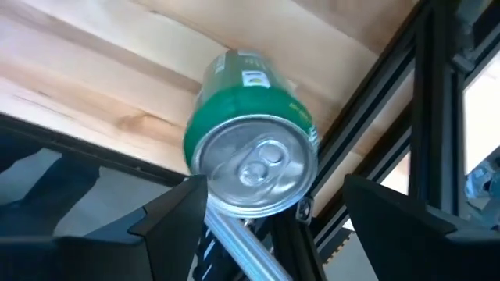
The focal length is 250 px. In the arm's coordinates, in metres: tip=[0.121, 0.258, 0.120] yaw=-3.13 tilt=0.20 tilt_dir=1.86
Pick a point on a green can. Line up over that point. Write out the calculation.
Green can: at (250, 159)
Spot straight below the gripper: (277, 173)
Gap right in the image ≈ -0.012 m
Gap up in the image ≈ 0.007 m
Image right, in the arm's axes = (cos(yaw), sin(yaw)) = (cos(-3.13), sin(-3.13)) = (-1.000, -0.012)
Image up, in the arm's axes = (-sin(yaw), cos(yaw)) = (0.012, -1.000)
Move = gap right × image right + gap up × image up = -0.012 × (-1.000, -0.012) + 0.007 × (0.012, -1.000) = (0.012, -0.007) m
Target = tip + move = (0.121, 0.258) + (0.012, -0.007) = (0.133, 0.251) m
Length of the move = √(0.012² + (-0.007)²) = 0.014 m
Lined up already (within 0.02 m)? 0.014 < 0.02, so yes
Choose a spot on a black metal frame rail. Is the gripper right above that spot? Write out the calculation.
Black metal frame rail: at (437, 117)
Spot straight below the gripper: (277, 173)
Gap right in the image ≈ 0.096 m
Gap up in the image ≈ 0.010 m
Image right, in the arm's axes = (cos(yaw), sin(yaw)) = (cos(-3.13), sin(-3.13)) = (-1.000, -0.012)
Image up, in the arm's axes = (-sin(yaw), cos(yaw)) = (0.012, -1.000)
Move = gap right × image right + gap up × image up = 0.096 × (-1.000, -0.012) + 0.010 × (0.012, -1.000) = (-0.096, -0.011) m
Target = tip + move = (0.121, 0.258) + (-0.096, -0.011) = (0.025, 0.247) m
Length of the move = √((-0.096)² + (-0.011)²) = 0.097 m
Lined up (within 0.02 m)? 0.097 ≥ 0.02, so no
